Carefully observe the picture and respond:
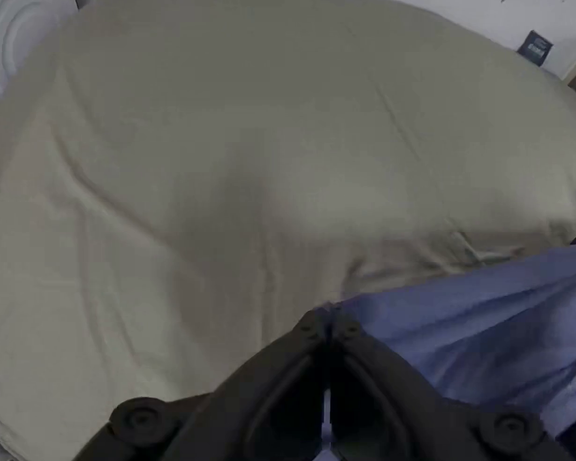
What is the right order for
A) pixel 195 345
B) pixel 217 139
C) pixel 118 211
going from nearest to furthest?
pixel 195 345 → pixel 118 211 → pixel 217 139

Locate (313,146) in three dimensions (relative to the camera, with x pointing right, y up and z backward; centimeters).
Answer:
(2.8, 9.8, -29.8)

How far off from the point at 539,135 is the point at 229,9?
0.754 meters

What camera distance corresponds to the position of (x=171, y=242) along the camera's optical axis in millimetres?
246

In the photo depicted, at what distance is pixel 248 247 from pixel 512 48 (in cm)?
131.7

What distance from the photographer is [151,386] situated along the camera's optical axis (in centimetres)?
19.9

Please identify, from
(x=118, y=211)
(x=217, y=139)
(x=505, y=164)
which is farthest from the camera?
(x=505, y=164)

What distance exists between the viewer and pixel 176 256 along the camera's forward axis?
0.242m

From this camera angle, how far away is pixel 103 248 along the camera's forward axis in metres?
0.236

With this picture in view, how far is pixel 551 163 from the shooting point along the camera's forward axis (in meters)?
0.355

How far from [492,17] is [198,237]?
4.002 ft

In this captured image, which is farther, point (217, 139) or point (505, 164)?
point (505, 164)

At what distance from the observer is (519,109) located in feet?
1.336

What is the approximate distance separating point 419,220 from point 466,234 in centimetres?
7.0

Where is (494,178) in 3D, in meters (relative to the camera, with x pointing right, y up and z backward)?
(0.308, 0.073, -0.312)

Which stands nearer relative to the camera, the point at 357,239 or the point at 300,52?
the point at 357,239

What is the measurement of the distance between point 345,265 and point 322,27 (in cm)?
47.0

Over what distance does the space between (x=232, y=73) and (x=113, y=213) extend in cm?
24.9

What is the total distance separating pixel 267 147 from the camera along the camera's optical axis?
0.292 m

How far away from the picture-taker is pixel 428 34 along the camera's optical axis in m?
0.493

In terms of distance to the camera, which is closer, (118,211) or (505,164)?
(118,211)

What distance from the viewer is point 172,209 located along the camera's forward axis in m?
0.257

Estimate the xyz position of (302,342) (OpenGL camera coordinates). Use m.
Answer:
(0.004, -0.039, -0.089)
